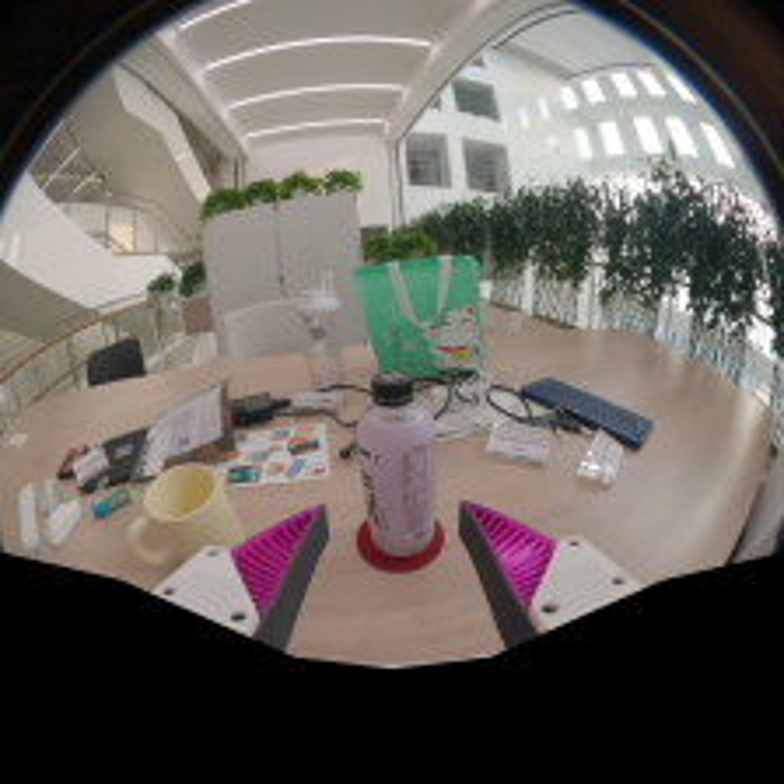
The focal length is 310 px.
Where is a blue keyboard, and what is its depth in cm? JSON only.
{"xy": [586, 411], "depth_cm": 47.4}
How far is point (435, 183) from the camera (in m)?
5.725
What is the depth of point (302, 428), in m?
0.506
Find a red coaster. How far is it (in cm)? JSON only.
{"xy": [400, 561], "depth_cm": 25.9}
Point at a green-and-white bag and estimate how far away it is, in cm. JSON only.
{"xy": [421, 309], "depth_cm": 60.9}
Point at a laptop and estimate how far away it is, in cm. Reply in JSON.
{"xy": [169, 435], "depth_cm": 45.7}
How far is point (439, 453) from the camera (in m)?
0.425
